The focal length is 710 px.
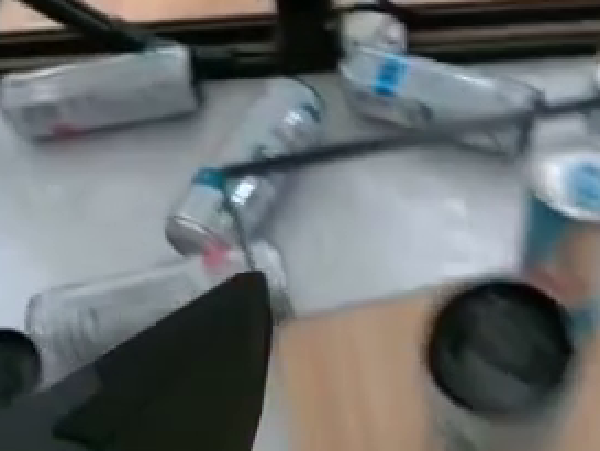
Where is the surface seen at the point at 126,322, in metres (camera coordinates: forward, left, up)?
(0.458, 0.104, -0.059)

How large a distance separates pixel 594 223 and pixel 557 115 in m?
0.26

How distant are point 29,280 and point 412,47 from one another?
370 millimetres

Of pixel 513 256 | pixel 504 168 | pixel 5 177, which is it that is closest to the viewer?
pixel 513 256

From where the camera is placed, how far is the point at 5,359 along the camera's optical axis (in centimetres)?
33.0

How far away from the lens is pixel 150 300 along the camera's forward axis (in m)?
0.46

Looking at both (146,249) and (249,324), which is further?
(146,249)

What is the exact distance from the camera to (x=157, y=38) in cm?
64.7

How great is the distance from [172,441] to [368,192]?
49.0 cm

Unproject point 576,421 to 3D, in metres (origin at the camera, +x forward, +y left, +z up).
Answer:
(0.375, -0.150, -0.106)

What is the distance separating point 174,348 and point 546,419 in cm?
19.3

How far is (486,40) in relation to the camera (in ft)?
2.06

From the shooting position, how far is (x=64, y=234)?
582 mm

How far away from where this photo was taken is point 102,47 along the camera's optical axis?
650 mm

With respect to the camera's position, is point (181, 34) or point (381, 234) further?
point (181, 34)

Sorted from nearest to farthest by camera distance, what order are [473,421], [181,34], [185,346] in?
[185,346]
[473,421]
[181,34]

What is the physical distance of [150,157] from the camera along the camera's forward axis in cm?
62.0

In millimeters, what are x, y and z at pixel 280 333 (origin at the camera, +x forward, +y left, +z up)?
(441, 10, -65)

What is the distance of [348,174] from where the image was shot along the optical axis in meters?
0.57

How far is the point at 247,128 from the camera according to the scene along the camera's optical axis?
0.54 metres

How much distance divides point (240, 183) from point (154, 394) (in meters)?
0.45

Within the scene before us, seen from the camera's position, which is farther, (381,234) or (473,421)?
(381,234)
